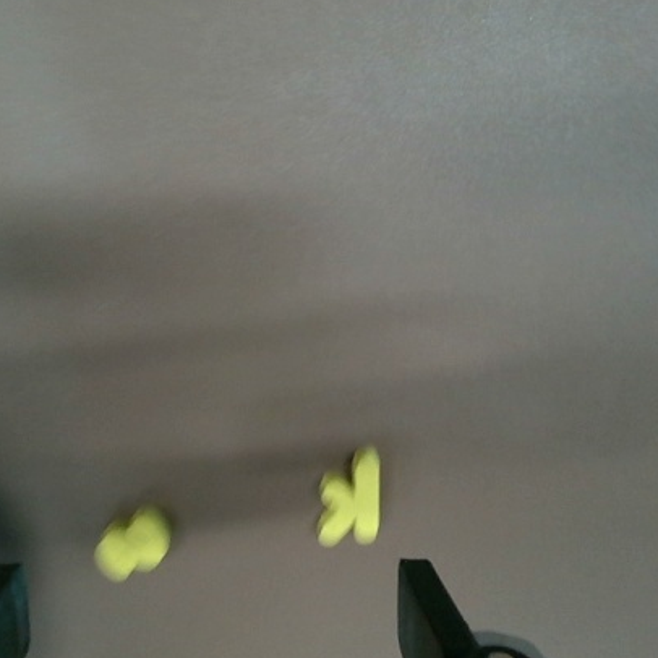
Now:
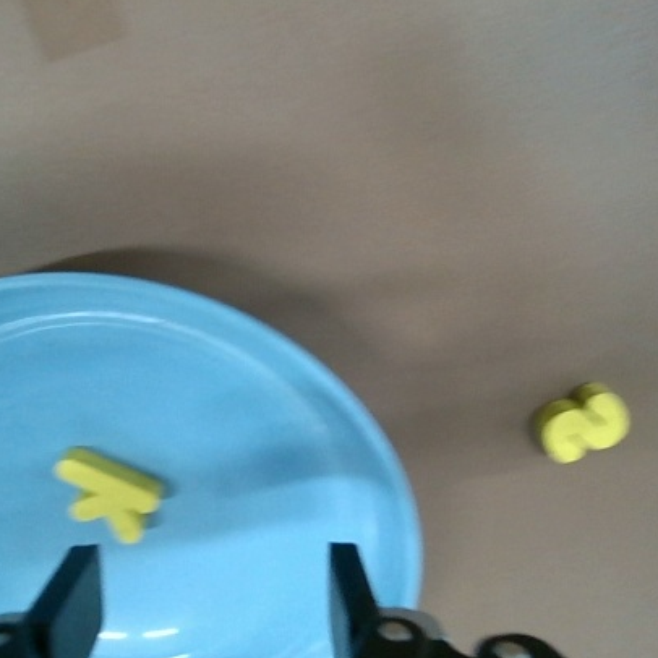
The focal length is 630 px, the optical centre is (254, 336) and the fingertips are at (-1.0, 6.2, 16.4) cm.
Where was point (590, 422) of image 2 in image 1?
[131, 545]
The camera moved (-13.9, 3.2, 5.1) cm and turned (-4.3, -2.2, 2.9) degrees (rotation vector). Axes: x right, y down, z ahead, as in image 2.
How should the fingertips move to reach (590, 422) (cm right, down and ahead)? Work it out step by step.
In image 1: (131, 545)
Lens distortion: small
With the camera's turn undone = (131, 545) rotated by (4.3, 2.2, -2.9) degrees = (168, 498)
Shift in x = 168 − 590 = -422 px
Pixels from centre = 168 − 254 = -86 px
Depth = (focal length × move right − pixels from centre × move ahead) ÷ shift = (630 × (-13.9) − (-86) × 5.1) ÷ (-422) = (-8757 − (-438.6)) ÷ (-422) = -8318.4 ÷ (-422) = 19.7 cm
Right of the camera = (x − centre x) × depth ÷ focal length = (590 − 254) × 19.7 ÷ 630 = 10.5 cm
Down from the camera = (y − centre y) × depth ÷ focal length = (422 − 336) × 19.7 ÷ 630 = 2.7 cm
From the fingertips = (right, down, depth) − fingertips = (10.5, 2.7, 19.7) − (-1.0, 6.2, 16.4) = (11.5, -3.5, 3.3) cm
Between the fingers? no
